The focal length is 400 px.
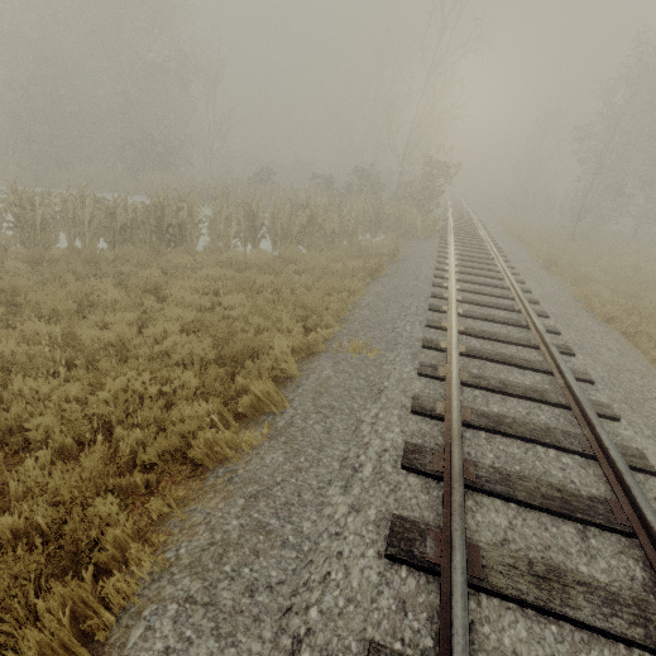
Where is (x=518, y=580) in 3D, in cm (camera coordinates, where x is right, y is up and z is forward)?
(134, -180, 295)

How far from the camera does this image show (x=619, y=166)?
2524 centimetres

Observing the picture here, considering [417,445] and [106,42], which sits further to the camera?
[106,42]

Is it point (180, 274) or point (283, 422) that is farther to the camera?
point (180, 274)

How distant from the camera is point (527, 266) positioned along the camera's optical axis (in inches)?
606

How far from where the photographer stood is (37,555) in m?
3.01

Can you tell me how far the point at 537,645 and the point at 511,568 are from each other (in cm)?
49

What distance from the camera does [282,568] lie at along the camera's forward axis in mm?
2988

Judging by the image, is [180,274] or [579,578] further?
[180,274]

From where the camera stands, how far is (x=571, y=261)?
739 inches

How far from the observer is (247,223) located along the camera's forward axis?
48.2 ft

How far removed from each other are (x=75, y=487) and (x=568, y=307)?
440 inches

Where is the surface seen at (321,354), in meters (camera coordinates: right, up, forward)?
(-0.13, -0.45, 6.78)

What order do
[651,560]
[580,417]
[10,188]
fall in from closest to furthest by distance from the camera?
[651,560] < [580,417] < [10,188]

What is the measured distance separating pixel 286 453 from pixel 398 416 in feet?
4.68

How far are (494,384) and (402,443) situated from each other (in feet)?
6.88

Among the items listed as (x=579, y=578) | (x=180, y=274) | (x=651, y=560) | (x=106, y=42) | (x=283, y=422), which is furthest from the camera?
(x=106, y=42)

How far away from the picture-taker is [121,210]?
1206cm

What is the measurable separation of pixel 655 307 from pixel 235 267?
439 inches

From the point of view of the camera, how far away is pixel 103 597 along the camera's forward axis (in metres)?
2.91

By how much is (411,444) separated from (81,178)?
100 ft

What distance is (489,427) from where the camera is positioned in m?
4.72

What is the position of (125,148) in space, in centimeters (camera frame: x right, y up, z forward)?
(-1456, 1285, 2820)
